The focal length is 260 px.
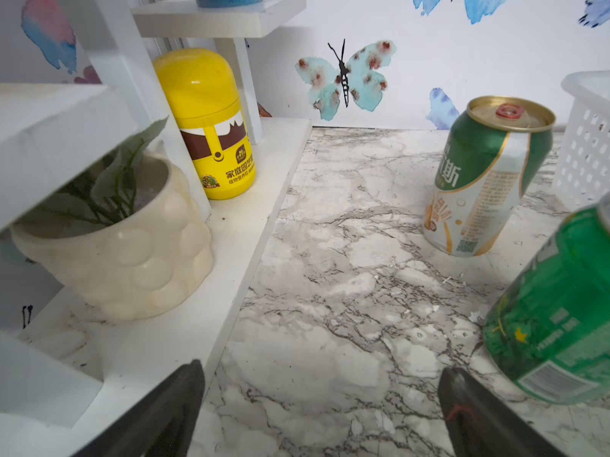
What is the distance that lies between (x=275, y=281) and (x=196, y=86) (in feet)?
0.548

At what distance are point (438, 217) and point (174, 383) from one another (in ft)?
0.702

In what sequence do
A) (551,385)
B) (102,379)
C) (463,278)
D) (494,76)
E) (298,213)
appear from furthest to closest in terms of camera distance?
(494,76)
(298,213)
(463,278)
(102,379)
(551,385)

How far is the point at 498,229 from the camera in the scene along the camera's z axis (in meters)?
0.203

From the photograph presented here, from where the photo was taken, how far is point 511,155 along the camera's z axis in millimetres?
158

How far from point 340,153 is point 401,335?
252 millimetres

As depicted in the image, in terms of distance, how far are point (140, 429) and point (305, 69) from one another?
17.81 inches

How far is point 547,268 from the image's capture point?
0.402 ft

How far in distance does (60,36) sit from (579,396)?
0.522 metres

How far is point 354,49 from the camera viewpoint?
384 millimetres

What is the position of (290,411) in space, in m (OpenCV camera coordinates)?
(-0.009, 0.108, 0.161)

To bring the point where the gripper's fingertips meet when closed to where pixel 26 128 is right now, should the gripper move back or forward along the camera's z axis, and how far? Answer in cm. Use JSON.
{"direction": "back", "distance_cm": 1.9}

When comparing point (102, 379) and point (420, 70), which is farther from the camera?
point (420, 70)

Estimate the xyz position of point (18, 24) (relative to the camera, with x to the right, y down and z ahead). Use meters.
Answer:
(-0.268, -0.180, 0.261)

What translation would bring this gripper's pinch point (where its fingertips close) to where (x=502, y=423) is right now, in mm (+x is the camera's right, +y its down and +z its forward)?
(46, -5, -32)

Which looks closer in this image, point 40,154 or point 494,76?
point 40,154

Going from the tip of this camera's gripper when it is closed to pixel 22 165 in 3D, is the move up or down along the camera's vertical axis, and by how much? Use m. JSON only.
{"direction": "up", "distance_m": 0.068}

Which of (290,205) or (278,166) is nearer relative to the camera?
(290,205)

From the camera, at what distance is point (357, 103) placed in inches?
16.81

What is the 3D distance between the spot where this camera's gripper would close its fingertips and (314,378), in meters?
0.089

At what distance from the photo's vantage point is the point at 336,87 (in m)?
0.421

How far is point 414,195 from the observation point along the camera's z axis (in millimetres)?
293

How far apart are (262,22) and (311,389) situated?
27.3 centimetres

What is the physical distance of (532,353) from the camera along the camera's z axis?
136mm

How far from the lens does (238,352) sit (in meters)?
0.189

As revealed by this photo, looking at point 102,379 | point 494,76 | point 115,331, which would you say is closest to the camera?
point 102,379

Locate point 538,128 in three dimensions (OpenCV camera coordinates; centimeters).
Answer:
(14.4, -5.8, 15.1)
